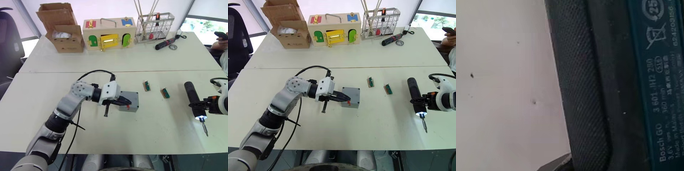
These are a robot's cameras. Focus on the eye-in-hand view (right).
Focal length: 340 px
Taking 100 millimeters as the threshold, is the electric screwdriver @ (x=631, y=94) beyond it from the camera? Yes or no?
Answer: no
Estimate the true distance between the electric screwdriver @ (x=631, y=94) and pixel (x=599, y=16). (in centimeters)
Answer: 1.8 centimeters
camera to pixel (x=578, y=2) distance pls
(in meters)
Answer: 0.075 meters
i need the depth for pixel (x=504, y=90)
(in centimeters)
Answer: 12.6 centimeters
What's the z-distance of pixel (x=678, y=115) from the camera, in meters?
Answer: 0.071 meters
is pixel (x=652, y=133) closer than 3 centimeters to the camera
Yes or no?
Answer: no
